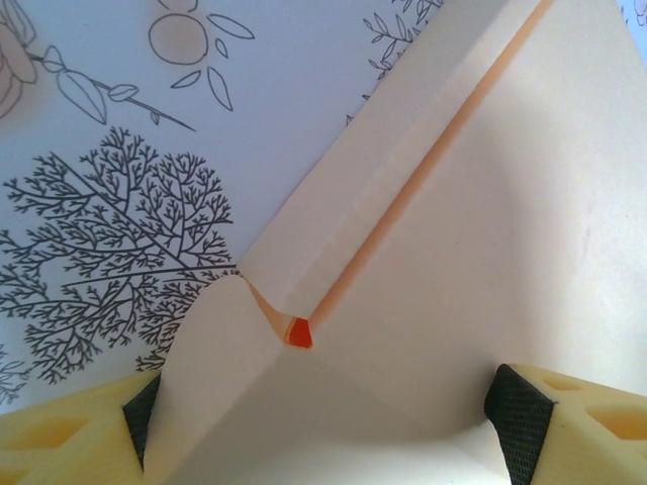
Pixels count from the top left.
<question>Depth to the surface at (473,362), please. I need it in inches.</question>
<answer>4.0 in</answer>
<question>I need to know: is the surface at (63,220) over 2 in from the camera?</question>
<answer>Yes</answer>
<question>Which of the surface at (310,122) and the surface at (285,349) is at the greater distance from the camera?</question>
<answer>The surface at (310,122)</answer>
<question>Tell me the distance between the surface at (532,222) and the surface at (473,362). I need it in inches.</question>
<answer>1.7 in</answer>
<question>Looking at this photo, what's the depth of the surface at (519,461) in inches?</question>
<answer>3.4 in</answer>
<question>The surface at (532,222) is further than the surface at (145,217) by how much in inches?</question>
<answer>0.9 in</answer>
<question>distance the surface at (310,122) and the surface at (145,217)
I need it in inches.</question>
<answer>1.9 in</answer>
